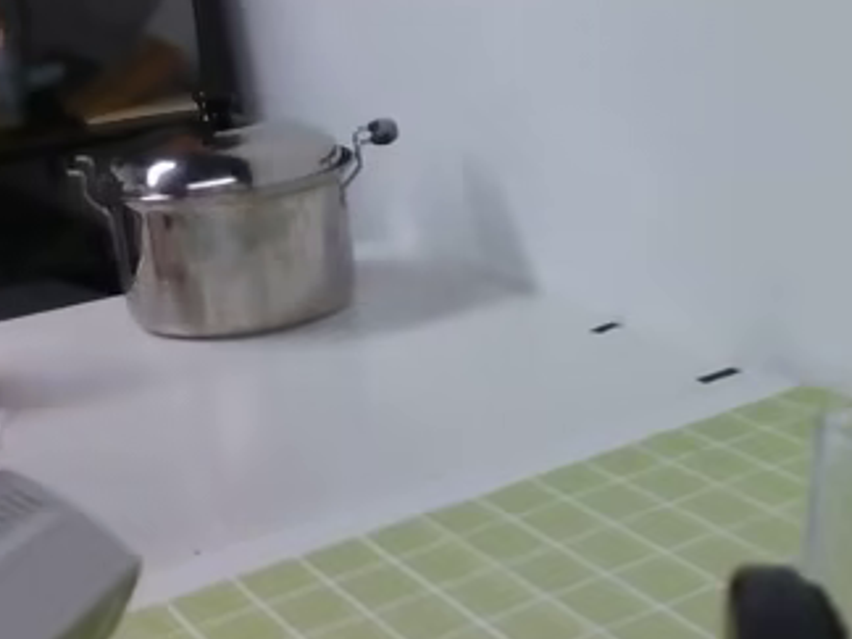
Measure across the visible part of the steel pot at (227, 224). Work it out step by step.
Real size ≈ 17.8 cm
Opposite edges: (233, 132), (270, 329)
Apparent size = sqrt((270 - 233)^2 + (329 - 132)^2) = 200 px
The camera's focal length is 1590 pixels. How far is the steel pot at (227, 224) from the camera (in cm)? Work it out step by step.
Distance = focal length * real size / apparent size = 1590 * 17.8 / 200 = 141.5 cm
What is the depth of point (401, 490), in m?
1.01
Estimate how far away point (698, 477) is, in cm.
96.5
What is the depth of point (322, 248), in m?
1.40
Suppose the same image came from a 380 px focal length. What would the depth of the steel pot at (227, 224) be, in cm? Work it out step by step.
Distance = focal length * real size / apparent size = 380 * 17.8 / 200 = 33.8 cm
